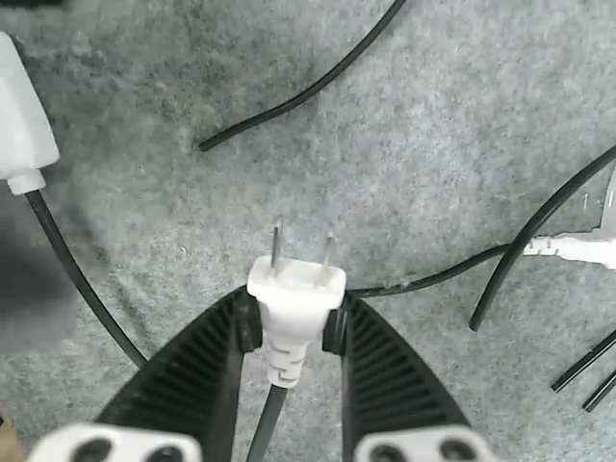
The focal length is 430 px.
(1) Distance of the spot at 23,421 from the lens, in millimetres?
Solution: 218
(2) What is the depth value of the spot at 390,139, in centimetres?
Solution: 18.4
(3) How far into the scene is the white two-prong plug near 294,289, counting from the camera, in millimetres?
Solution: 109
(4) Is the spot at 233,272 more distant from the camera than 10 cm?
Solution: Yes
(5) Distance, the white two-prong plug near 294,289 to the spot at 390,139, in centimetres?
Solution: 10.0
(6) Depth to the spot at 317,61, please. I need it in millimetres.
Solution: 170
